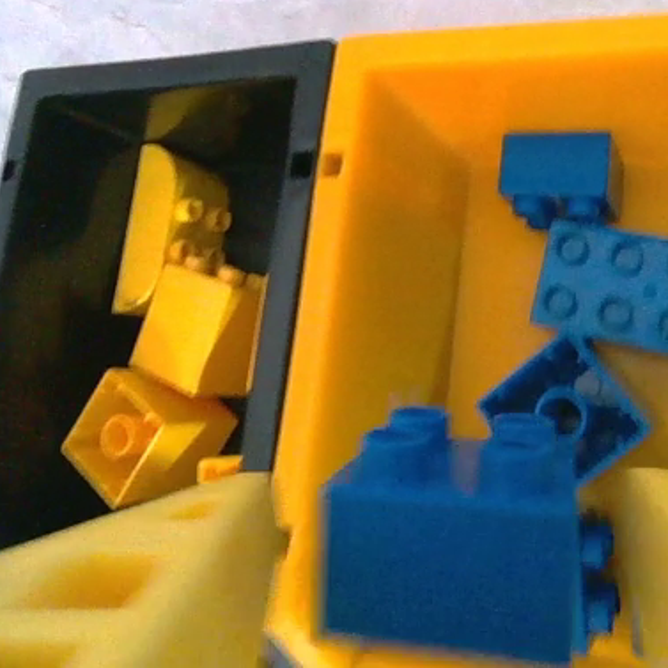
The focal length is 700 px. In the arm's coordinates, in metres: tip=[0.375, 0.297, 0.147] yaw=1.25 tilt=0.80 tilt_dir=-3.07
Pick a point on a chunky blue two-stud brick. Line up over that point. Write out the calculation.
Chunky blue two-stud brick: at (454, 564)
Going straight down, the gripper lands at: (447, 507)
Offset right in the picture ≈ 0.002 m
Offset up in the picture ≈ -0.007 m
Picture right, in the arm's axes = (cos(yaw), sin(yaw)) = (cos(1.25), sin(1.25)) = (0.315, 0.949)
Picture up, in the arm's axes = (-sin(yaw), cos(yaw)) = (-0.949, 0.315)
Move = offset right × picture right + offset up × picture up = 0.002 × (0.315, 0.949) + (-0.007) × (-0.949, 0.315) = (0.007, 0.000) m
Goal = tip + move = (0.375, 0.297) + (0.007, 0.000) = (0.382, 0.297) m
Length of the move = √(0.007² + 0.000²) = 0.007 m
Lined up before moving (within 0.02 m)? 0.007 < 0.02, so yes
